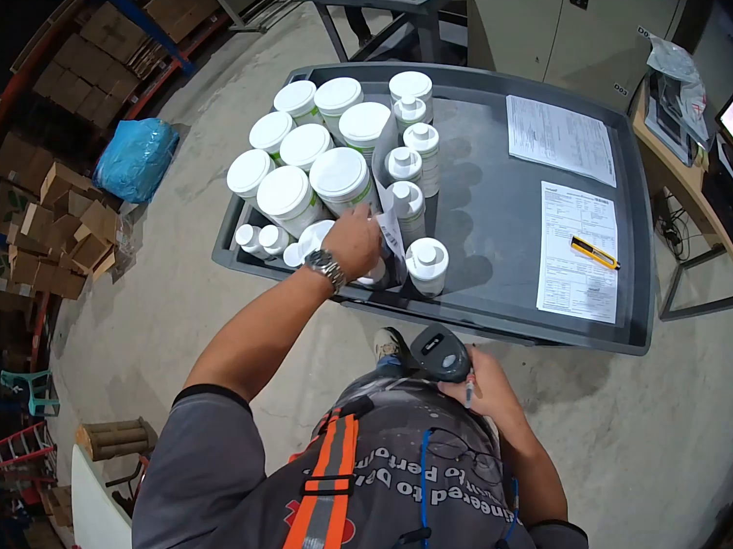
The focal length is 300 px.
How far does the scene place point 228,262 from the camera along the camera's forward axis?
24.52 inches

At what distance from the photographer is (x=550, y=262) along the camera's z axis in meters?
0.55

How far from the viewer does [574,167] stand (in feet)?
1.86

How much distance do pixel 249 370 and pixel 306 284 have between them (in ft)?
0.41

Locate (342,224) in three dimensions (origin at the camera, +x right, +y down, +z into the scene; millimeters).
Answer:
(-34, -73, 432)

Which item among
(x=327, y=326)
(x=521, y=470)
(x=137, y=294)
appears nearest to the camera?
(x=521, y=470)

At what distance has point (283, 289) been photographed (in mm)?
353

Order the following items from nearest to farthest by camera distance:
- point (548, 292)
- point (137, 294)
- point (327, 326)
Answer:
point (548, 292) → point (327, 326) → point (137, 294)

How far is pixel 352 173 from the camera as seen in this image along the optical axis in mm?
474

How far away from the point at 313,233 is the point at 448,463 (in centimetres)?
43.3

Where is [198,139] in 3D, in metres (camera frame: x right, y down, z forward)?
(-1.376, -1.141, 2.018)

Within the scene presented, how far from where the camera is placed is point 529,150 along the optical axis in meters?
0.60

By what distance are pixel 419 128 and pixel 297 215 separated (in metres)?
0.26

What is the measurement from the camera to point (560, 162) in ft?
1.89

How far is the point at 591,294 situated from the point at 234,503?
27.39 inches

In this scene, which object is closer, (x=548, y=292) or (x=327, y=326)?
(x=548, y=292)

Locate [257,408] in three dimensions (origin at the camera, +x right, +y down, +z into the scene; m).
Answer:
(-0.553, 0.685, 1.350)

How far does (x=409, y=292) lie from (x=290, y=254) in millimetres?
248

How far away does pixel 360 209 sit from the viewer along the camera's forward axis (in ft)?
1.49

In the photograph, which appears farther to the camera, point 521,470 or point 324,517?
point 521,470

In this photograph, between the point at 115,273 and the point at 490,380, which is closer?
the point at 490,380

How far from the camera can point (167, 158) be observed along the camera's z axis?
1.95 meters

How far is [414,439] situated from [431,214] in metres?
0.47
